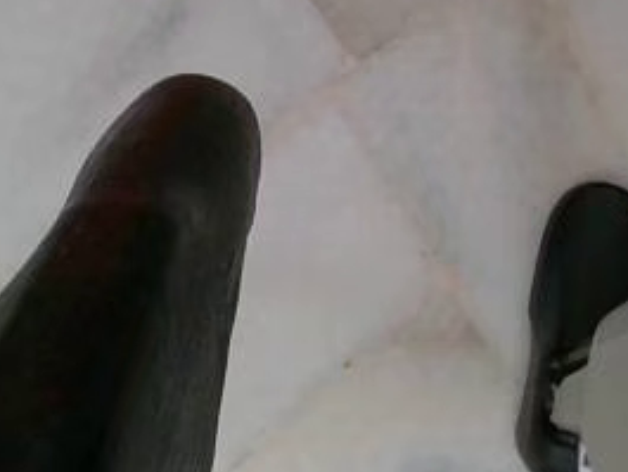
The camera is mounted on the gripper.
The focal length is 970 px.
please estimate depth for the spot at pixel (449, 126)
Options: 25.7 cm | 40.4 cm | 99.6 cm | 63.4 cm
63.4 cm
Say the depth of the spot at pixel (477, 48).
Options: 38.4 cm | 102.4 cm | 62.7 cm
62.7 cm
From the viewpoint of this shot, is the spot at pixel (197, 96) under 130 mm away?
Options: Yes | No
Yes
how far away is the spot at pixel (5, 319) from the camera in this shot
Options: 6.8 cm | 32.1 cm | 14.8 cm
6.8 cm
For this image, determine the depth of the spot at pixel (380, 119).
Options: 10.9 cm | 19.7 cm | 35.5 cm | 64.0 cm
64.0 cm
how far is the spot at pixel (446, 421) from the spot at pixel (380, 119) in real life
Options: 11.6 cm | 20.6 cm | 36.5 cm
20.6 cm
